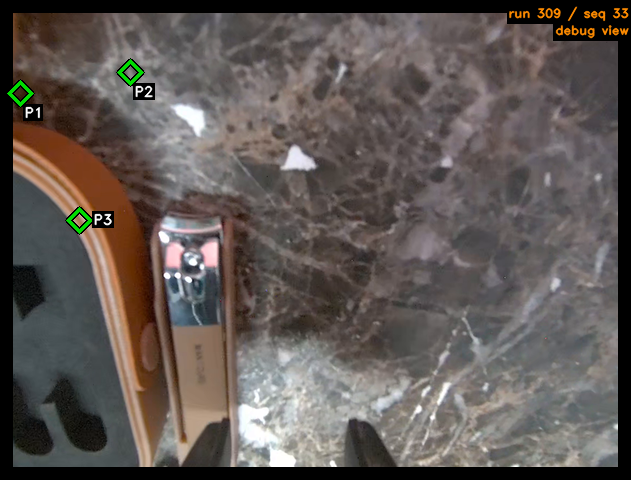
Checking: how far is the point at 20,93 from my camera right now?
81 millimetres

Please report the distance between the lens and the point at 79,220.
72 millimetres

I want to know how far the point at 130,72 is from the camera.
82 millimetres

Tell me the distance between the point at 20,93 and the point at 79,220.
37 millimetres

